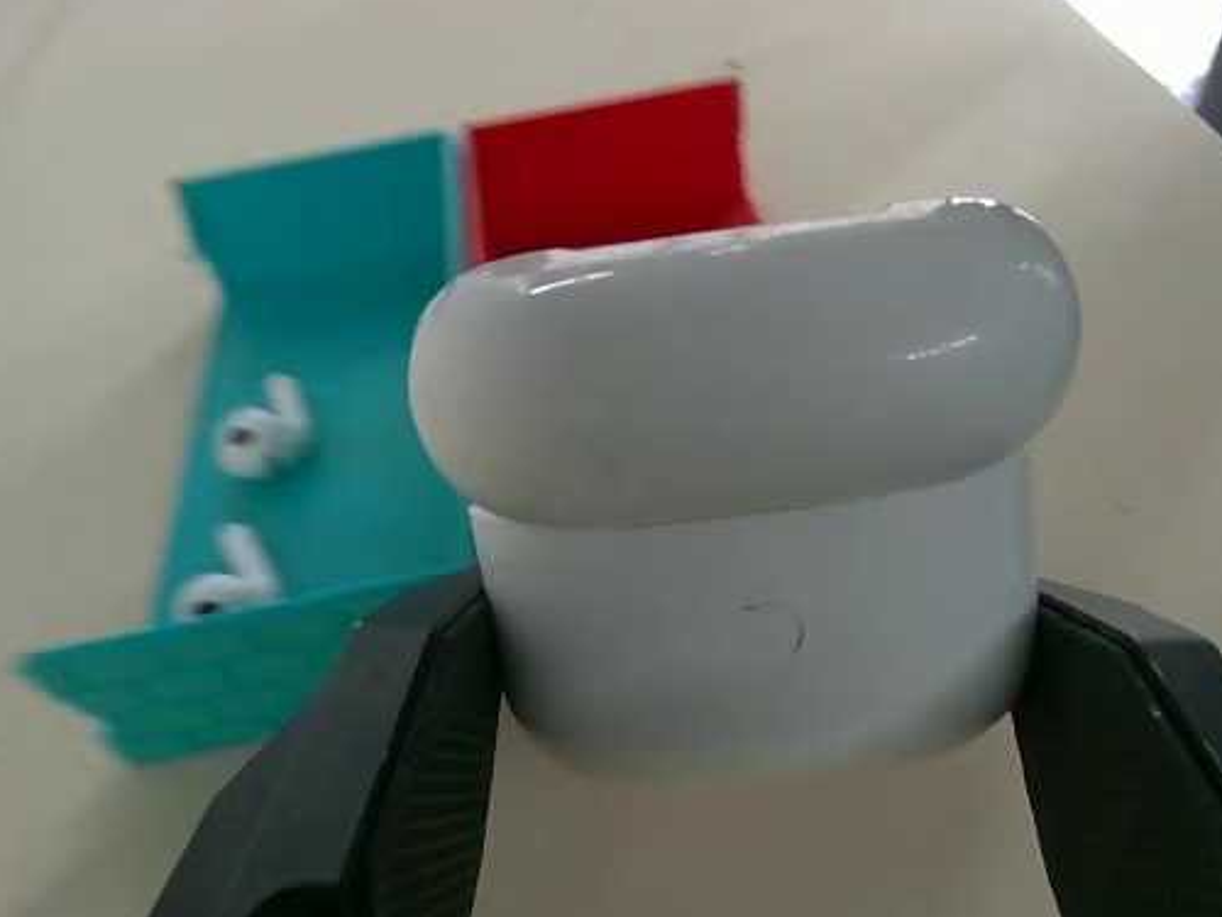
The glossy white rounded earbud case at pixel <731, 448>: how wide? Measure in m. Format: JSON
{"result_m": 0.050}
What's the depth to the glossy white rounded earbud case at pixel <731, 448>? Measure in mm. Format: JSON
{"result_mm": 75}
